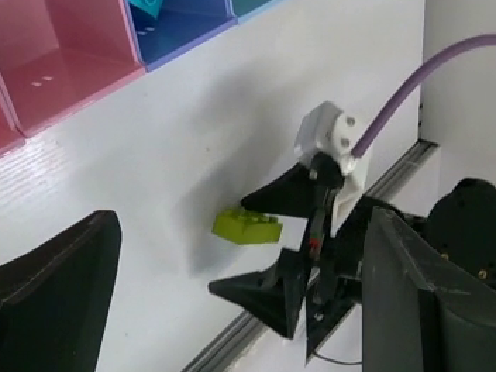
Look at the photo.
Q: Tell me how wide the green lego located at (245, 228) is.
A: 1 inch
